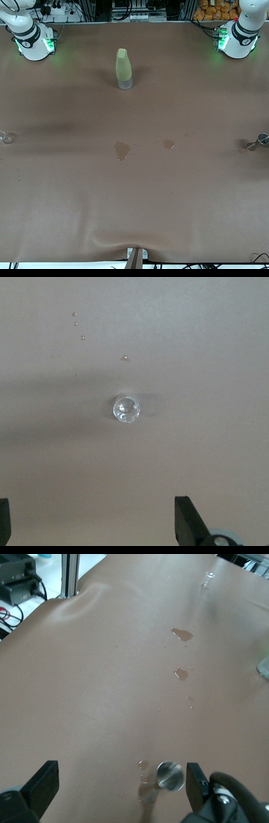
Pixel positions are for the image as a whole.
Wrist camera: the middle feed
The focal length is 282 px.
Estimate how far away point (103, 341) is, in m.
0.571
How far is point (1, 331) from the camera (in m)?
0.567
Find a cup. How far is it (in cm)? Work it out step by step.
Location: (125, 409)
Opposite edges: (113, 405), (139, 413)
Span in pixels = √((139 − 113)² + (413 − 405)²) = 27 px
Actual span ≈ 5.9 cm
Distance from the camera = focal length × actual span / span in pixels = 282 × 5.9 / 27 = 61.6 cm
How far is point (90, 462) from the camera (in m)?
0.626
